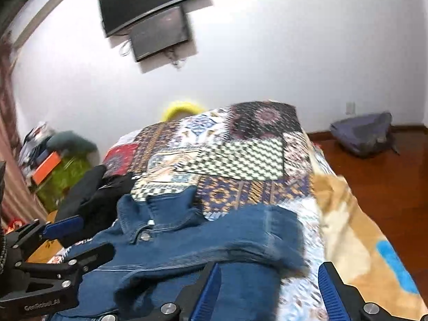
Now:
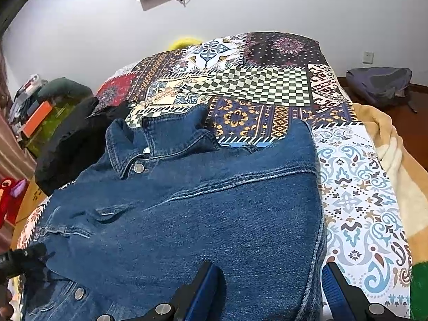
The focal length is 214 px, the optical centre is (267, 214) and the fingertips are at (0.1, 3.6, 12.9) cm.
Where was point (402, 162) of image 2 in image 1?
[349, 223]
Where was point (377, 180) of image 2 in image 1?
[312, 247]
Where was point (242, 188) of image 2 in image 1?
[224, 256]
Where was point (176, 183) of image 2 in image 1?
[175, 250]
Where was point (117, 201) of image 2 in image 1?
[129, 262]
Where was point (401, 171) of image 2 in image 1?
[346, 231]
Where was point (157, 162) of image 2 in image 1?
[159, 233]
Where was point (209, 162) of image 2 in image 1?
[199, 234]
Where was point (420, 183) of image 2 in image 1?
[364, 238]
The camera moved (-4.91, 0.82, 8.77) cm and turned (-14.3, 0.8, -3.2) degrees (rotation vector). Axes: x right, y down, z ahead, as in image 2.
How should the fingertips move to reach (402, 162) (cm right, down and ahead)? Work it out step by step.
Same point in image 1: (349, 223)
Lens distortion: too large to triangulate
Depth ≈ 24.0 cm
Right of the camera ≈ 18.1 cm
Down from the camera ≈ -7.0 cm
Offset = (right, down, depth) − fingertips = (18.1, -7.0, 24.0) − (0.1, 3.6, 12.9) = (18.0, -10.6, 11.1) cm
Would closing now pinch that exact spot? no
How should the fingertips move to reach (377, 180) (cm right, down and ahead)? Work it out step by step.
Same point in image 1: (312, 247)
Lens distortion: too large to triangulate
Depth ≈ 17.7 cm
Right of the camera ≈ 10.1 cm
Down from the camera ≈ -3.2 cm
Offset = (right, down, depth) − fingertips = (10.1, -3.2, 17.7) − (0.1, 3.6, 12.9) = (10.0, -6.8, 4.8) cm
Would closing now pinch that exact spot? no
